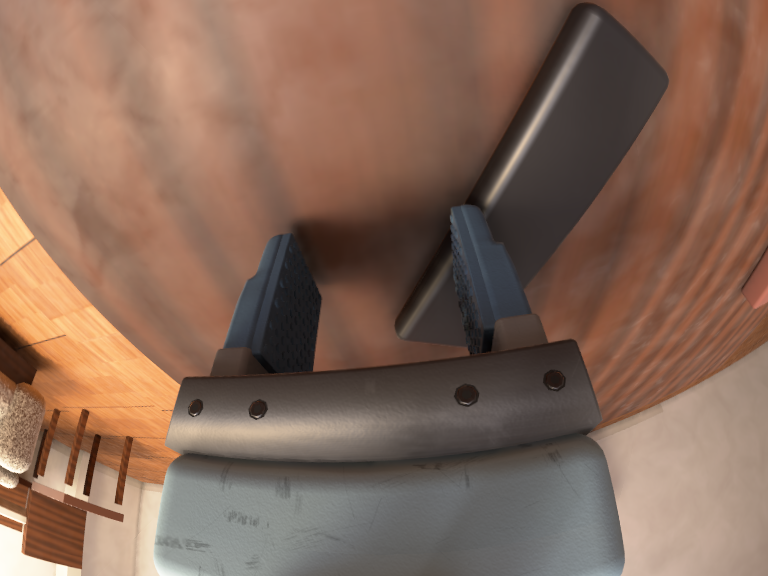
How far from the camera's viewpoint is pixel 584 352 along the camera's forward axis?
0.241 m

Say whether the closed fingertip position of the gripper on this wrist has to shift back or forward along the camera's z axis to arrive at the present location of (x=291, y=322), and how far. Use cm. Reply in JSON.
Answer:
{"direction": "back", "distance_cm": 2.1}

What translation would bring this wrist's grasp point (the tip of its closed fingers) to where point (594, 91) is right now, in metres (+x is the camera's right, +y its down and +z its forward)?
(0.070, -0.052, -0.048)

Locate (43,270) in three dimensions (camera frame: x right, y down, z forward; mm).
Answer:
(-924, -47, 588)

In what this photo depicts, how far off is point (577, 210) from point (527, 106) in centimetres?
4.9

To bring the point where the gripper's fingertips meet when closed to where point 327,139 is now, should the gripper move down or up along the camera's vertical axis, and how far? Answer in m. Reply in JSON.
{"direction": "up", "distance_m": 0.038}

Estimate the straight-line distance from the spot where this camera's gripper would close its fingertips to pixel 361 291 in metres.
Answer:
0.035

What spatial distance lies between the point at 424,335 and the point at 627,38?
0.155 metres

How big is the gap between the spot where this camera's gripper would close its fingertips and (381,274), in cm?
2.5

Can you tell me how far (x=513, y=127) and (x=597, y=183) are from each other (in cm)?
4.3

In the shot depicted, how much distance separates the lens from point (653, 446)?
204.6 cm

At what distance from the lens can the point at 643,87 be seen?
7.9 cm

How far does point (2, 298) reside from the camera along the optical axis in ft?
2.036

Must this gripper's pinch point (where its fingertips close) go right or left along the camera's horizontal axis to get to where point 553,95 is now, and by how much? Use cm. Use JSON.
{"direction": "right", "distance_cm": 5.5}

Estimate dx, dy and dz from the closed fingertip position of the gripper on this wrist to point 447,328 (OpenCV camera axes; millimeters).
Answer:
(33, 32, 35)

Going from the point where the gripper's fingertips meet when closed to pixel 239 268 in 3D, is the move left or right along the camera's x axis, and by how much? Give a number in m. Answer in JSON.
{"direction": "left", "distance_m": 0.063}

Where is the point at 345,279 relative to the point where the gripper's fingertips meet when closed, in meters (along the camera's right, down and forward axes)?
(-0.016, 0.008, 0.024)

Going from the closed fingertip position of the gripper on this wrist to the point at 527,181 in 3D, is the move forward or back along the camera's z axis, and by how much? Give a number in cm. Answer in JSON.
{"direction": "back", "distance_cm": 2.3}

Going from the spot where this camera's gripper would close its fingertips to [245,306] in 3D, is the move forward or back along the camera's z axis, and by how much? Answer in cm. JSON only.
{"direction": "back", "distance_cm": 3.4}

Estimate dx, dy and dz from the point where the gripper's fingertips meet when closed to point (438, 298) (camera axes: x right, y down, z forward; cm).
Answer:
(2.6, 1.7, 1.7)
